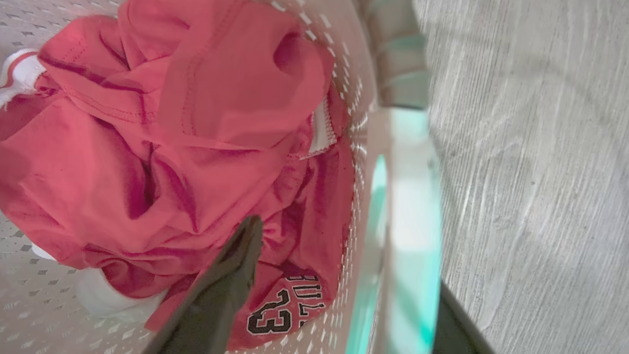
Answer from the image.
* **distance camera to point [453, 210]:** 23 centimeters.
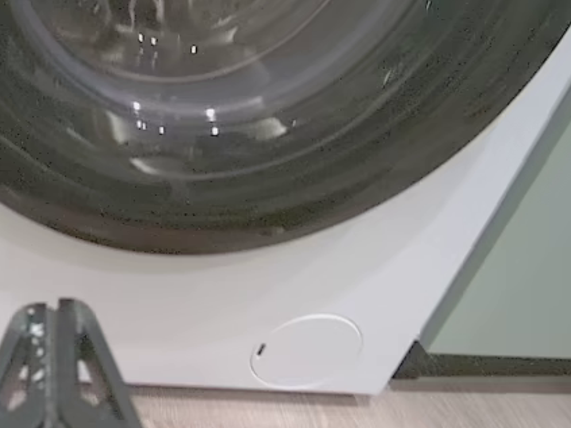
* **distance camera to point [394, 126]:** 55 centimeters.
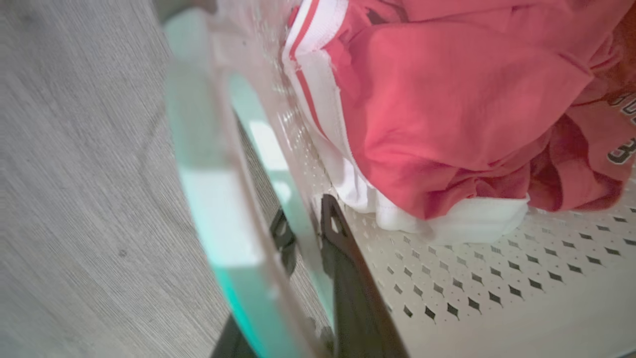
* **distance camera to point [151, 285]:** 31 centimeters.
